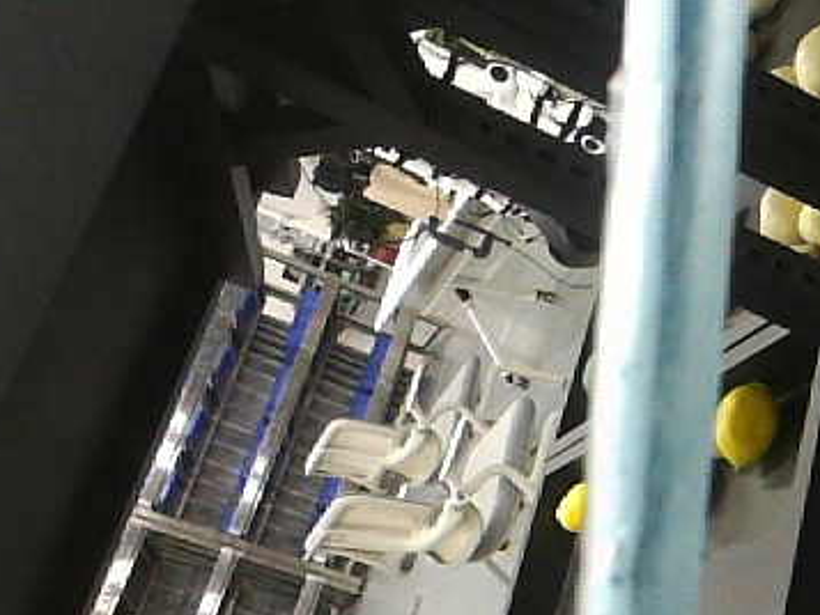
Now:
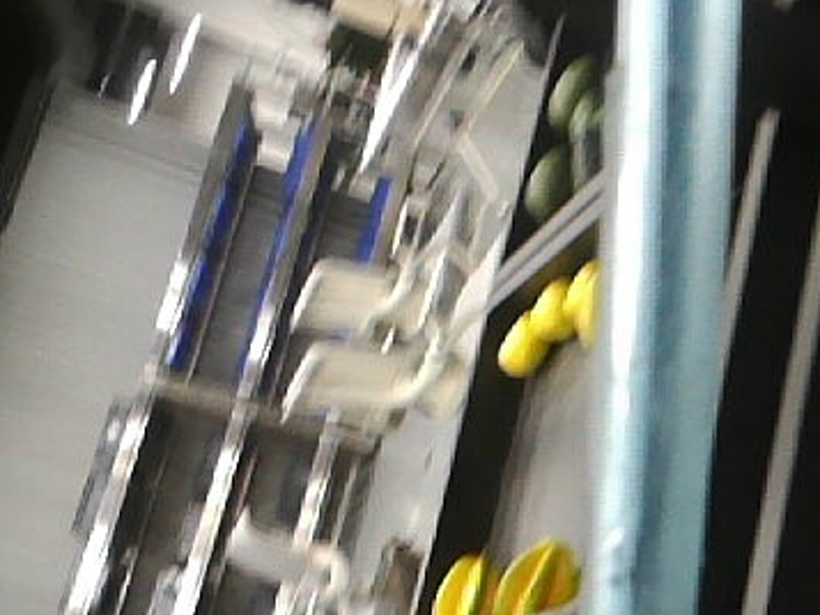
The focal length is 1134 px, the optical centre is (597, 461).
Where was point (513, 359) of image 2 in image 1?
[571, 516]
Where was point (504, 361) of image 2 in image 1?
[562, 517]
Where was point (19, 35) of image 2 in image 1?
[222, 247]
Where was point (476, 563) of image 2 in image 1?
out of view
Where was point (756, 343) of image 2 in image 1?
out of view
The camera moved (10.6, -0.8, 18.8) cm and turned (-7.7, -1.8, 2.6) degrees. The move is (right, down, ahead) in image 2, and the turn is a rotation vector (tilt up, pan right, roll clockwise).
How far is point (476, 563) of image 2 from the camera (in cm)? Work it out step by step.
Same point in image 1: out of view, so can't triangulate
Depth by eye ≈ 122.0 cm
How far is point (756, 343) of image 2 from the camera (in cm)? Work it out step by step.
Same point in image 1: out of view, so can't triangulate
Depth by eye ≈ 70.6 cm
